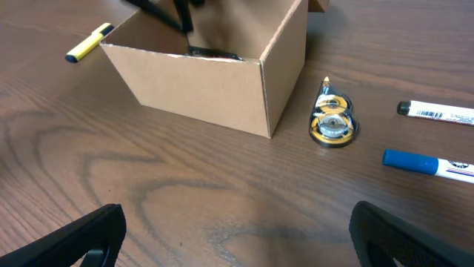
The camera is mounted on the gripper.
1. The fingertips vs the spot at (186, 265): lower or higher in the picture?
higher
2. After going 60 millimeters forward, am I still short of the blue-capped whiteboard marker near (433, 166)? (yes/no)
yes
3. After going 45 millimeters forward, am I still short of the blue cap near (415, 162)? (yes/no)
yes
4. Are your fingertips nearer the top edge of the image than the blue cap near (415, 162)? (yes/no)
no
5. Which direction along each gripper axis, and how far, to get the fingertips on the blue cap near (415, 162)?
right by 154 millimeters, down by 37 millimeters and forward by 104 millimeters
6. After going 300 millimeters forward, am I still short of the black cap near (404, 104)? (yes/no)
no
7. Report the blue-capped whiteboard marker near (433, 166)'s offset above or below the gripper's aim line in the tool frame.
down by 37 millimeters
